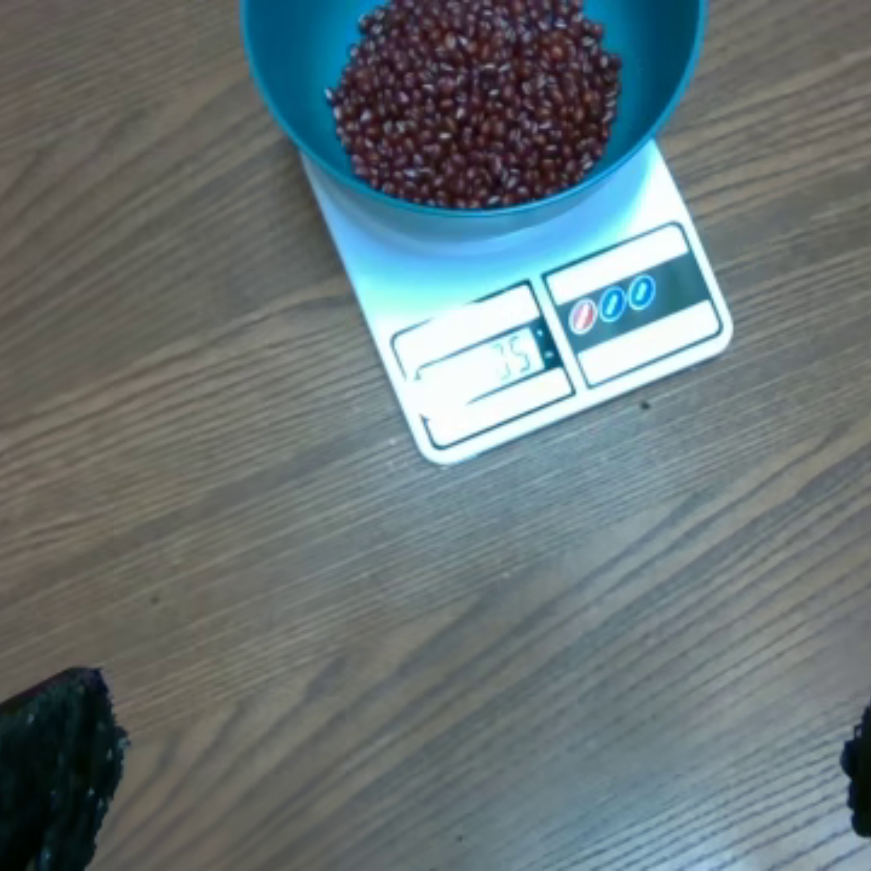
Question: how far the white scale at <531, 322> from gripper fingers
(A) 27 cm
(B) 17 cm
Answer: A

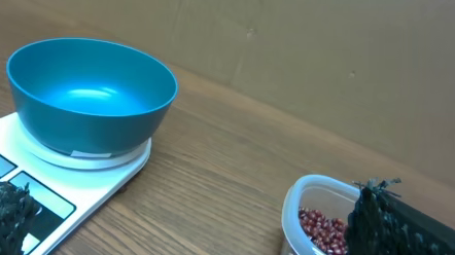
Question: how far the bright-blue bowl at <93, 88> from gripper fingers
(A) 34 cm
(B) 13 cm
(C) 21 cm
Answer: A

